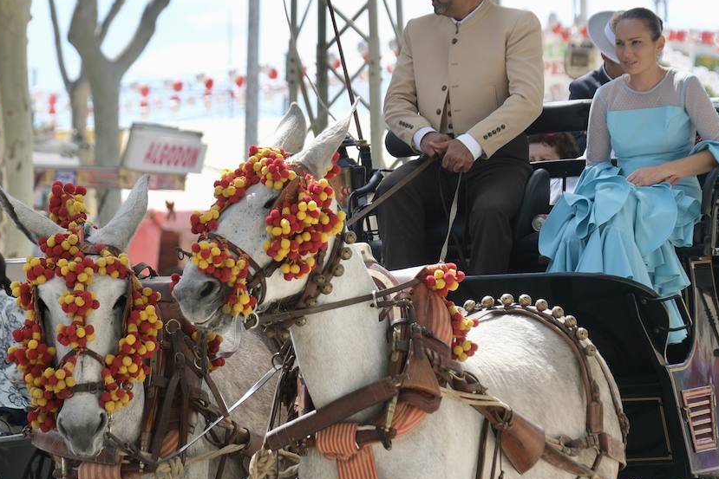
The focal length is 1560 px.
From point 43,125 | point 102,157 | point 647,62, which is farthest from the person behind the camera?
point 43,125

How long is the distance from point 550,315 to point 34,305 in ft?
5.69

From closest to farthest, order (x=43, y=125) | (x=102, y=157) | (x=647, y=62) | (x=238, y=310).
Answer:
(x=238, y=310)
(x=647, y=62)
(x=102, y=157)
(x=43, y=125)

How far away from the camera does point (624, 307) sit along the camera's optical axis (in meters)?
5.56

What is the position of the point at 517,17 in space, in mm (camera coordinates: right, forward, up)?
(622, 6151, 875)

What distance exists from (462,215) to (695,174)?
3.14ft

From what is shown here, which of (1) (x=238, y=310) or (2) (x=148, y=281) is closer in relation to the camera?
(1) (x=238, y=310)

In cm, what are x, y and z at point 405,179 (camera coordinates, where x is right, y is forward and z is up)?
(18, 594, 23)

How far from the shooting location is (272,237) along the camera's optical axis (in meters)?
4.12

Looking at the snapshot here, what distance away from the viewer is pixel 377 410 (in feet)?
14.4

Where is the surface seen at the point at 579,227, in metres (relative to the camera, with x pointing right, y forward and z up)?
(0.82, 5.79, 0.05)

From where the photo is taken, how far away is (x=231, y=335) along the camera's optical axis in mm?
5275

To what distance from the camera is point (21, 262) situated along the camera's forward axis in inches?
371

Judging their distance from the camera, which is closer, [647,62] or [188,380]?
[188,380]

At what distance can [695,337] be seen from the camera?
5822 millimetres

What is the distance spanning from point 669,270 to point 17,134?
8.59 m

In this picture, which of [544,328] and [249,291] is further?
[544,328]

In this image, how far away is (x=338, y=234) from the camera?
14.4 ft

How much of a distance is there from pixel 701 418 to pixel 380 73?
30.4 feet

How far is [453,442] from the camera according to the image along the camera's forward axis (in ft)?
14.8

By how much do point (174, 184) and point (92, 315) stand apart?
18.0 metres

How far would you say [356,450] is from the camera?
4336 millimetres

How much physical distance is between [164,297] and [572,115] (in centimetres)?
246
